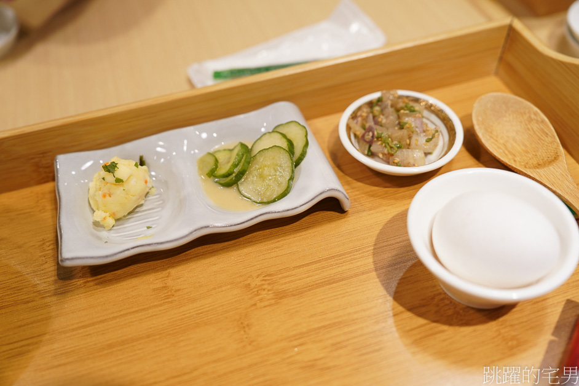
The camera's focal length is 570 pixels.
object width the cucumber slice at (268, 176): 3.3 cm.
breadth of the chopped seafood salad: 5.1 cm.
the white egg at (495, 240) width, estimated: 4.1 cm.
the chopped seafood salad camera depth: 32.3 cm.
distant one of the white egg at (495, 240), the small white bowl at (430, 115): The small white bowl.
the small white bowl at (430, 115) max extent: 7.0 cm.
